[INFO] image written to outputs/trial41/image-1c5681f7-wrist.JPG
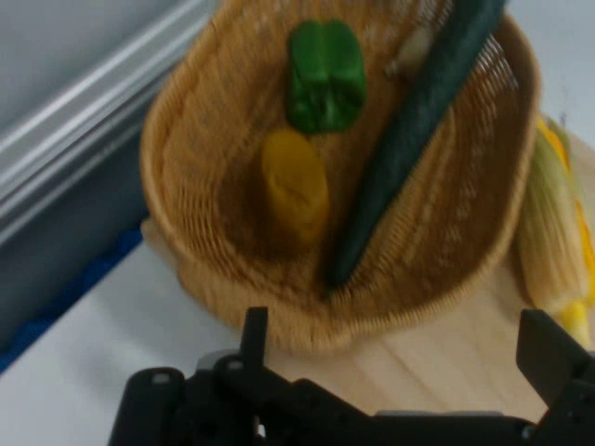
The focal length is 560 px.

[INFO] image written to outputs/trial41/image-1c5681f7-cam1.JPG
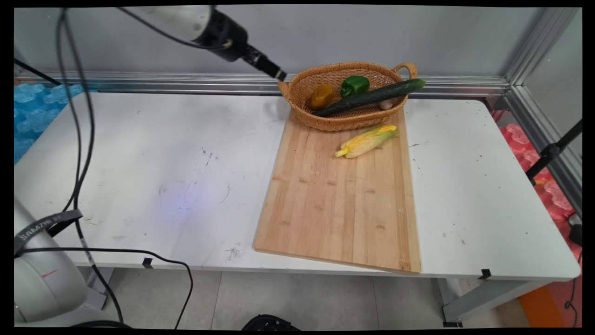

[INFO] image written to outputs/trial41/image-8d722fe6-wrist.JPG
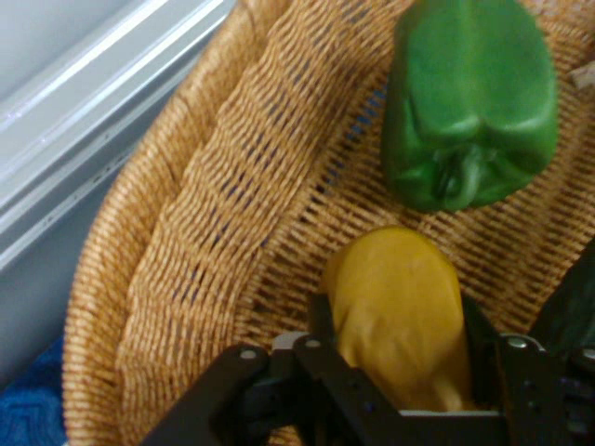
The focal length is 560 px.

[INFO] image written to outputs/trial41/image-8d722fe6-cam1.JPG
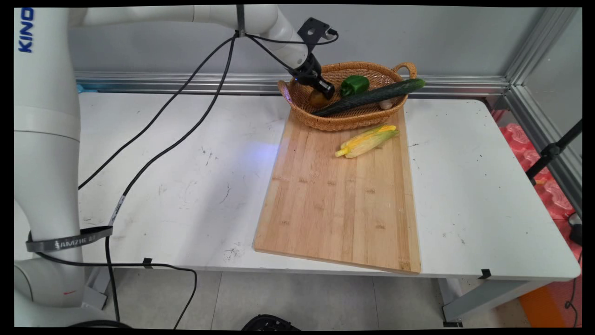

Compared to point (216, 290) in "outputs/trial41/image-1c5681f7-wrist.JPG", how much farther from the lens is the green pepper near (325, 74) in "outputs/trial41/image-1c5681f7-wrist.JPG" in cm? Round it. 8 cm
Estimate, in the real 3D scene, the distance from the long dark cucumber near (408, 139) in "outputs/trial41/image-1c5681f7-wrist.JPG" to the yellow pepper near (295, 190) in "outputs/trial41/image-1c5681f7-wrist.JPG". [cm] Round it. 10 cm
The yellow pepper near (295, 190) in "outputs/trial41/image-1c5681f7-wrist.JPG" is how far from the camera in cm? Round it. 39 cm
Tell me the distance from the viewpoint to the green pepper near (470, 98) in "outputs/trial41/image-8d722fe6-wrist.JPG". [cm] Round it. 22 cm
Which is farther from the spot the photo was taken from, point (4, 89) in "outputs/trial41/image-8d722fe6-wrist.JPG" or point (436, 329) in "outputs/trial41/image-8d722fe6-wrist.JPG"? point (4, 89) in "outputs/trial41/image-8d722fe6-wrist.JPG"
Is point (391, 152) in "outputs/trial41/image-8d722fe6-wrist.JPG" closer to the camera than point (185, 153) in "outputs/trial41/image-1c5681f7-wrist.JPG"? yes
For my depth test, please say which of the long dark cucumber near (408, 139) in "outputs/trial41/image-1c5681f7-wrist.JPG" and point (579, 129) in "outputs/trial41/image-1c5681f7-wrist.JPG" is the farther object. point (579, 129) in "outputs/trial41/image-1c5681f7-wrist.JPG"
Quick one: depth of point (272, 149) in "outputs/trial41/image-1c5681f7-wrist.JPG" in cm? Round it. 41 cm
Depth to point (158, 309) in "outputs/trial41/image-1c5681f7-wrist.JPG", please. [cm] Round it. 41 cm
